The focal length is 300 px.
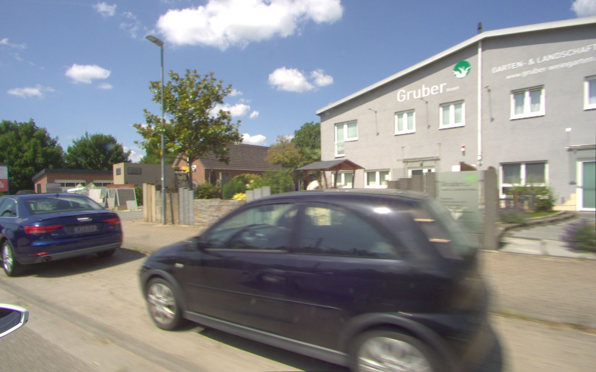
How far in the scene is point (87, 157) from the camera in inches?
1599

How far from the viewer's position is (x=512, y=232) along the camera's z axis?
25.8 ft

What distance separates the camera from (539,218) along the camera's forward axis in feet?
31.1

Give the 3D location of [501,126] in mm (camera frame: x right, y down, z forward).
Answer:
(9336, -2875, 14006)

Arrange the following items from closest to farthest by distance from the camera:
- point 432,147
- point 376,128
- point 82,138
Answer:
point 432,147 < point 376,128 < point 82,138

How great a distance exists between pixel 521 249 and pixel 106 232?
838cm

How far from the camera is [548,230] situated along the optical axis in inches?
318

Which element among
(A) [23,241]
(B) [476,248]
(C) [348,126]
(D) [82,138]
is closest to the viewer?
(A) [23,241]

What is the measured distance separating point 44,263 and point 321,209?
6628mm

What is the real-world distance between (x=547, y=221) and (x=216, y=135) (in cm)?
1162

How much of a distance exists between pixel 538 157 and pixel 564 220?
4.73 meters

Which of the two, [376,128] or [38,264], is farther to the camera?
[376,128]

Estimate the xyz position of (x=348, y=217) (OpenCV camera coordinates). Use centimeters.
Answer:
(37, 19, 226)

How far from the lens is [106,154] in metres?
41.1

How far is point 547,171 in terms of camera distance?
12970 millimetres

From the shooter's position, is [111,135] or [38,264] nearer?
[38,264]

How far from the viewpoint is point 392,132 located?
17638 mm

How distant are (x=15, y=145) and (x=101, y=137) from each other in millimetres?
8670

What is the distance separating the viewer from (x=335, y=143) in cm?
2040

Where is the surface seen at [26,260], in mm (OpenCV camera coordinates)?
(-4718, 1148, 5286)

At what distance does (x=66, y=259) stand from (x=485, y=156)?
16.3 metres

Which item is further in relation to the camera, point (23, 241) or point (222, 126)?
point (222, 126)

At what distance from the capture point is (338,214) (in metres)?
2.33
